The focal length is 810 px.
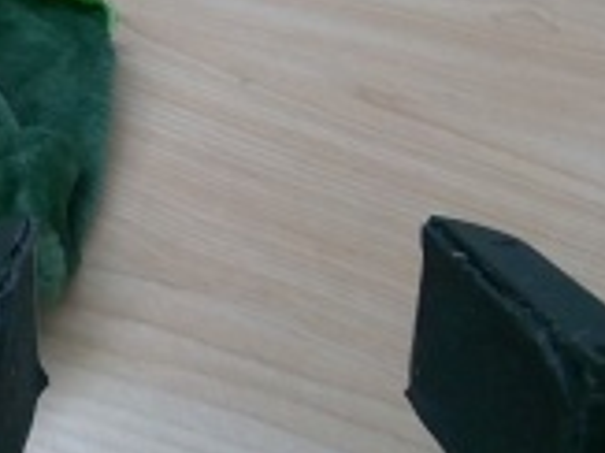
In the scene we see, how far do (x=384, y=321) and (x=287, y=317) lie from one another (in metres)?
0.024

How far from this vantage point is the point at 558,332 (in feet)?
0.259

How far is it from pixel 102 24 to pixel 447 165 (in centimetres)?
11.4

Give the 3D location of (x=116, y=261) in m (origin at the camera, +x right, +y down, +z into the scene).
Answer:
(-0.051, 0.010, 0.218)

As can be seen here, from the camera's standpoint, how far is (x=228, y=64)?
0.272 metres

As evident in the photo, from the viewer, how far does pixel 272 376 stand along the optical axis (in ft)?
0.651

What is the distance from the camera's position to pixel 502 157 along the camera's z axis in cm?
25.0

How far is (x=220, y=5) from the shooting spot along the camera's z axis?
29.3cm

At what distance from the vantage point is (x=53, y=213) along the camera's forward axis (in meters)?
0.188

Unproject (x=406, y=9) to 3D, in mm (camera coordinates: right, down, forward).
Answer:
(35, -76, 294)

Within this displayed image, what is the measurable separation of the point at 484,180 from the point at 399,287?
0.156 ft

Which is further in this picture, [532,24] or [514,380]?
[532,24]

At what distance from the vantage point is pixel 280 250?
22.3 cm

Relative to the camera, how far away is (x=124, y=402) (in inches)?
7.53

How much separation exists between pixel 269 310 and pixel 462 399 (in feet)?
0.394

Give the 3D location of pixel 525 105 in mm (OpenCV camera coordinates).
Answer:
(67, -37, 264)

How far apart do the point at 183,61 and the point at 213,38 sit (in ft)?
0.049

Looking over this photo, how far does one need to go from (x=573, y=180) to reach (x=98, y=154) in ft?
0.444

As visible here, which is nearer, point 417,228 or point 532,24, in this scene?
point 417,228

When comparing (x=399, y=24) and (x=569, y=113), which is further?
(x=399, y=24)

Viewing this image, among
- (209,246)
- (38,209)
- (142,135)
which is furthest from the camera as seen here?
(142,135)

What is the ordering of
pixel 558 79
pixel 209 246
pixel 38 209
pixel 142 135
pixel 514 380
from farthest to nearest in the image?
pixel 558 79 > pixel 142 135 > pixel 209 246 > pixel 38 209 > pixel 514 380

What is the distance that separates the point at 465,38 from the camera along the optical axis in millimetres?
285
